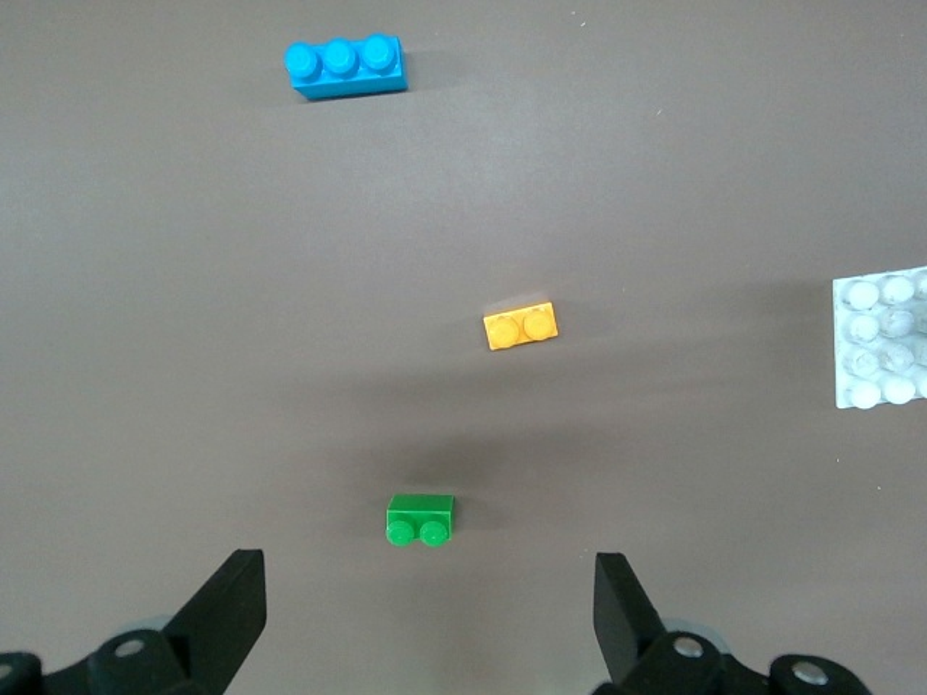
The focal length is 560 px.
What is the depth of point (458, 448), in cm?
56.1
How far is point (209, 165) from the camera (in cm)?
51.6
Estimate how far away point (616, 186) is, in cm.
51.2
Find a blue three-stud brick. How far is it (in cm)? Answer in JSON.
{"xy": [336, 68], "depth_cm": 45.4}
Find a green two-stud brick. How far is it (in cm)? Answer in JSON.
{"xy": [423, 517], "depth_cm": 53.7}
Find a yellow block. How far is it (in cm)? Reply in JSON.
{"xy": [529, 325], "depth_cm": 49.0}
